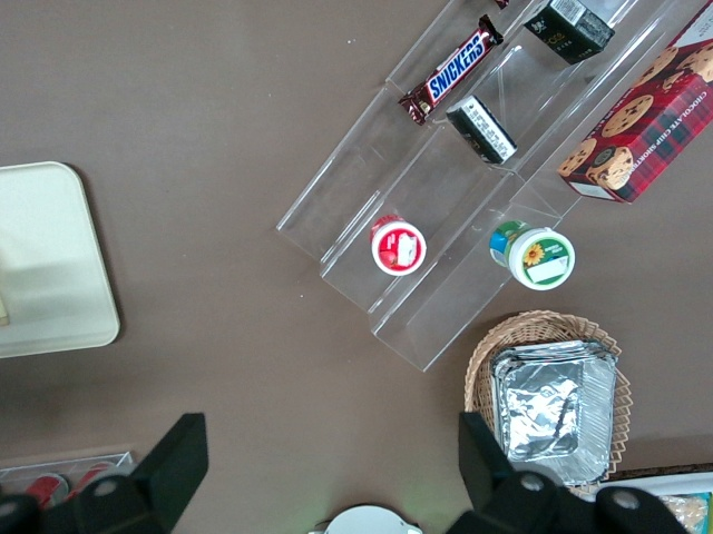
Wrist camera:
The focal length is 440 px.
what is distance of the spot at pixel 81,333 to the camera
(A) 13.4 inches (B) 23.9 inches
(B) 23.9 inches
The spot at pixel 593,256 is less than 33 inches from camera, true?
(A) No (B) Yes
(B) Yes
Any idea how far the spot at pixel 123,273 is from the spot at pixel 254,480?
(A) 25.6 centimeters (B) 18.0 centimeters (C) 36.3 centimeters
(C) 36.3 centimeters
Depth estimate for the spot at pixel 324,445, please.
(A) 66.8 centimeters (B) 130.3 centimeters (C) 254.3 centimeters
(A) 66.8 centimeters
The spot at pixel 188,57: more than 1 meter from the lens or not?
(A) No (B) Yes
(A) No
